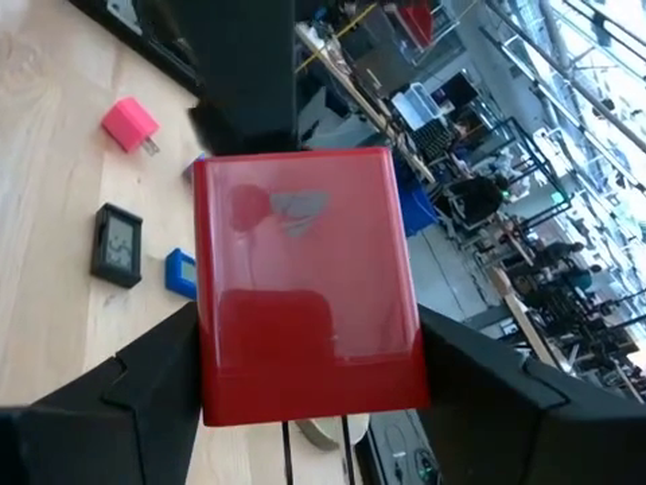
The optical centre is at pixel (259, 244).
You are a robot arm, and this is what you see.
Prompt: If the gripper had to move its fingertip point to the red plug adapter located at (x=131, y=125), what x, y, z displacement in cm along the camera axes (x forward, y left, z up) would that be?
Response: (29.3, 13.1, 12.7)

